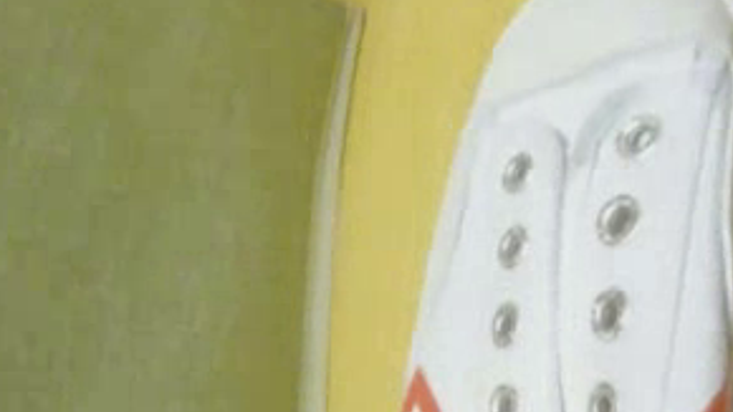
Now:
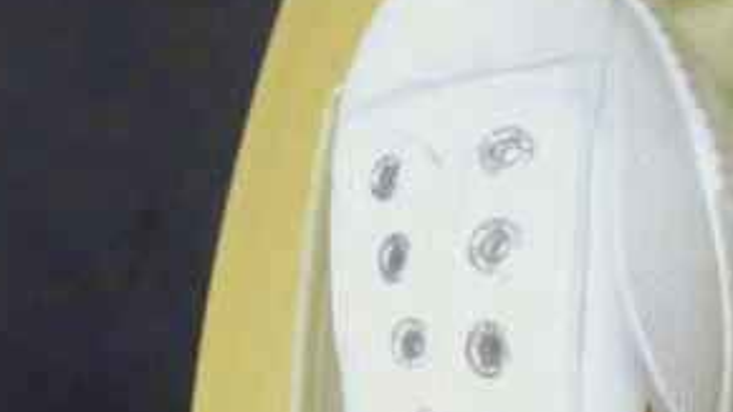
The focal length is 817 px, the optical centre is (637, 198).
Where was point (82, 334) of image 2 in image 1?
out of view
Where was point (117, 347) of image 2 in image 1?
hidden
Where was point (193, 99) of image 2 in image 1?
hidden
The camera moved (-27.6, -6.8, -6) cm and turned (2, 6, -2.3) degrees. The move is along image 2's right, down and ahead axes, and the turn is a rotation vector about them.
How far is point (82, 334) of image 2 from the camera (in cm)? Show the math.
Match in image 1: out of view, so can't triangulate
Estimated depth ≈ 76.2 cm
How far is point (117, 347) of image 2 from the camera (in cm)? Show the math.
Match in image 1: hidden, so can't triangulate
Estimated depth ≈ 80.2 cm
